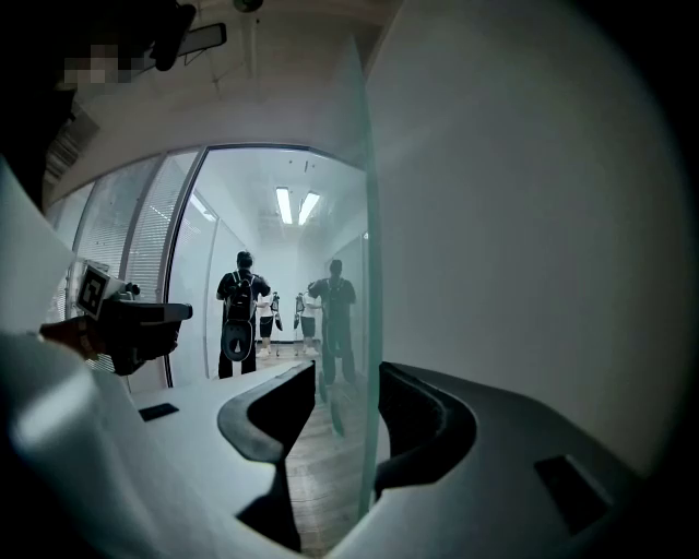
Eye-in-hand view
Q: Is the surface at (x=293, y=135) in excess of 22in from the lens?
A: yep
